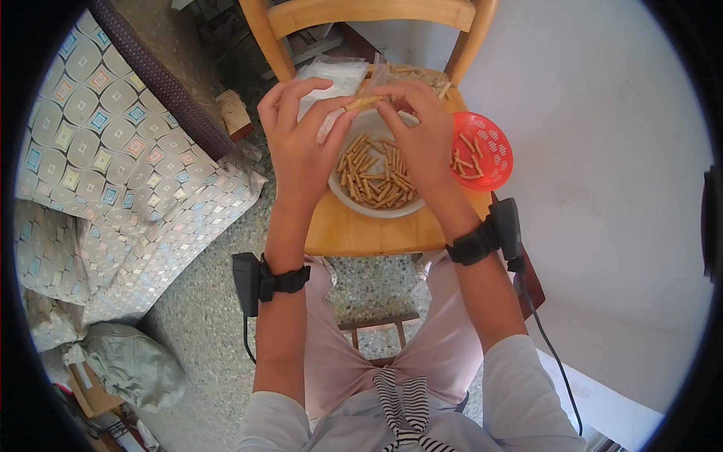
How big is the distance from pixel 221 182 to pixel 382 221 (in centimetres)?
47.3

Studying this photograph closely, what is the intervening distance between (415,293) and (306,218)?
67.3 centimetres

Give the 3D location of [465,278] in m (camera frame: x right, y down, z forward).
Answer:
(0.123, 0.068, 0.267)

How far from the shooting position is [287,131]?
0.639ft

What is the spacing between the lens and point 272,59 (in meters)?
0.33

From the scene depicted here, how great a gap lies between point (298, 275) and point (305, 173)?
12.3 centimetres

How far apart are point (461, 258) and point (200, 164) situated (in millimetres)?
502

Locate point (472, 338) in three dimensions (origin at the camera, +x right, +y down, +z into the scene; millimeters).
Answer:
(169, 184, 313)

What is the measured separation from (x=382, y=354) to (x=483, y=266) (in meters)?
0.72

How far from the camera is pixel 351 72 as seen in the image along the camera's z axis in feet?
1.41

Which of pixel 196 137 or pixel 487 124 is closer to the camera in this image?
pixel 196 137

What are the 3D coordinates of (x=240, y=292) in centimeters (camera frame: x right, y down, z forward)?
(-14.0, 7.5, 22.1)

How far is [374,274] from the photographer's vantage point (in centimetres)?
83.5

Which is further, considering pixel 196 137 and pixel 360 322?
pixel 360 322

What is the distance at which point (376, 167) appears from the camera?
1.399ft

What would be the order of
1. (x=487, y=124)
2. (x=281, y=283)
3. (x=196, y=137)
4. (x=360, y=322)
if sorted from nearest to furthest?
(x=281, y=283)
(x=196, y=137)
(x=487, y=124)
(x=360, y=322)

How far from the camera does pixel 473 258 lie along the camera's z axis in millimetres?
254

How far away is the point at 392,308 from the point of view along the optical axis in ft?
2.69

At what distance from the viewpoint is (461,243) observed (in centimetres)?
25.8

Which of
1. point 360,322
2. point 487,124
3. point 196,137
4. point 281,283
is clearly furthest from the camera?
point 360,322

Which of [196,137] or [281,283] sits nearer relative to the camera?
[281,283]

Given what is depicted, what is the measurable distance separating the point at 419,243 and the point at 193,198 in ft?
1.92

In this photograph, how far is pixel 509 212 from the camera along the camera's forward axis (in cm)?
23.4
